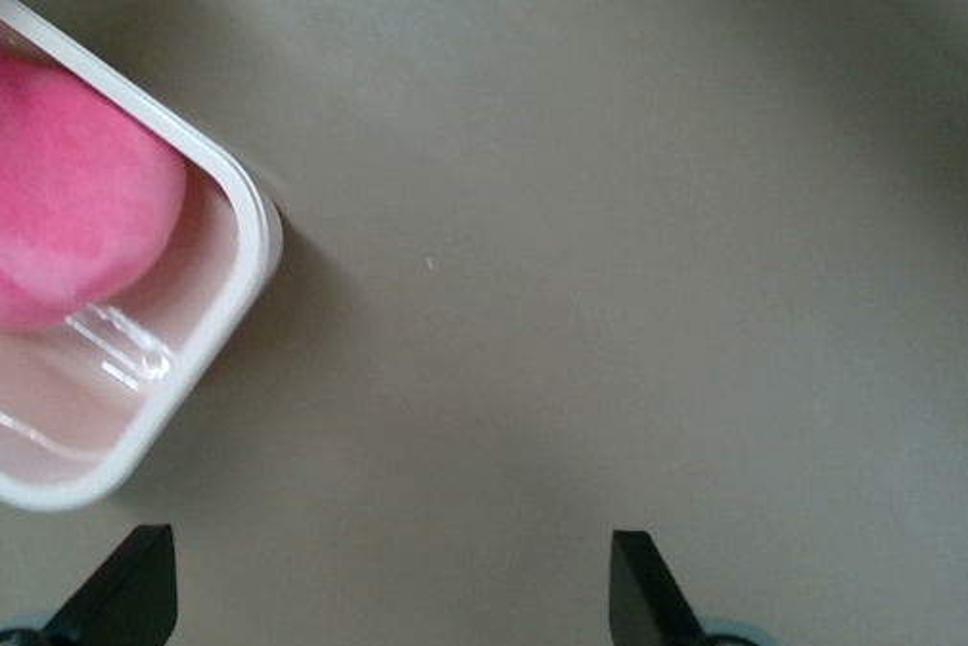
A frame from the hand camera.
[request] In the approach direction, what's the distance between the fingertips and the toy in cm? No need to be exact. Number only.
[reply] 28
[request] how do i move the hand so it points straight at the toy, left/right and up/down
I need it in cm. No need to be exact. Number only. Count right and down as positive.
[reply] [-23, -8]
